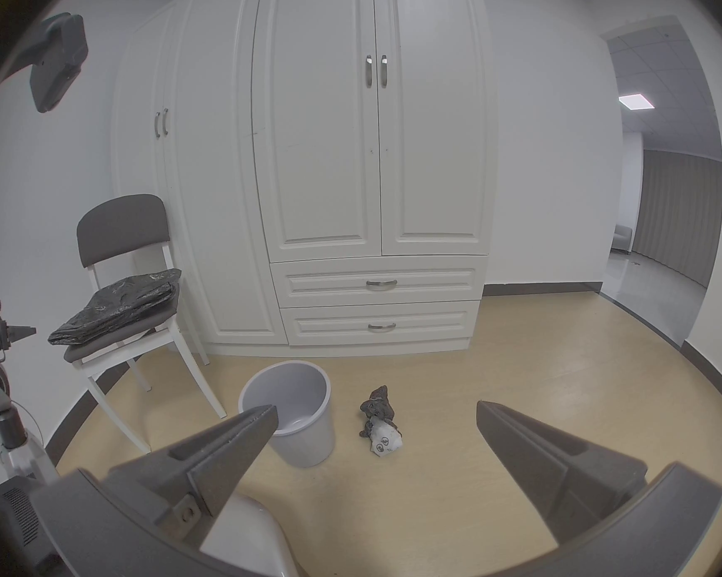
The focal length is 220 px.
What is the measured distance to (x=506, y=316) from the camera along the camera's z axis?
1.132 meters

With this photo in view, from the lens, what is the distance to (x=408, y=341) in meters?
0.878

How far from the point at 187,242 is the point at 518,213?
176.6 centimetres

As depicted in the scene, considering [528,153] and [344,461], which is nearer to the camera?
[344,461]

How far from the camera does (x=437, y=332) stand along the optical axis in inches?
33.86

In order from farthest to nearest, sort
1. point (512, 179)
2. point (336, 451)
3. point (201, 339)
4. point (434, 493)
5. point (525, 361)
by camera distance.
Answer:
1. point (512, 179)
2. point (201, 339)
3. point (525, 361)
4. point (336, 451)
5. point (434, 493)

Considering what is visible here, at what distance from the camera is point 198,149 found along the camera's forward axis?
580 millimetres

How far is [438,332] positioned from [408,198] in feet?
1.773

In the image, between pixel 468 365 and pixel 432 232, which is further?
pixel 468 365

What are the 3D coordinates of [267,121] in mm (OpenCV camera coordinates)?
(-299, -531, 558)

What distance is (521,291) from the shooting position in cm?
137.0

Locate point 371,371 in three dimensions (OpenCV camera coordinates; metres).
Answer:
(0.041, 0.337, 0.843)

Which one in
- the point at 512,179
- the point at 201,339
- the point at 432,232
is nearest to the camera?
the point at 432,232

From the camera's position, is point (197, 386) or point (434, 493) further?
point (197, 386)

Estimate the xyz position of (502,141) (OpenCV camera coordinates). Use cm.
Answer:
(81.6, -88.0, 97.6)

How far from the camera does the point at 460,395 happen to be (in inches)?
26.98

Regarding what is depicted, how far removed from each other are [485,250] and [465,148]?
359 millimetres

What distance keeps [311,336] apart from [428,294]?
1.653 ft

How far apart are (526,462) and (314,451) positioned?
0.563 metres

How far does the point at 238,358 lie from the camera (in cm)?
93.8

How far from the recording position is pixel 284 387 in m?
0.579

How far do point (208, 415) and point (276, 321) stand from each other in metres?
0.457

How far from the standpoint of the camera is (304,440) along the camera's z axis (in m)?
0.407
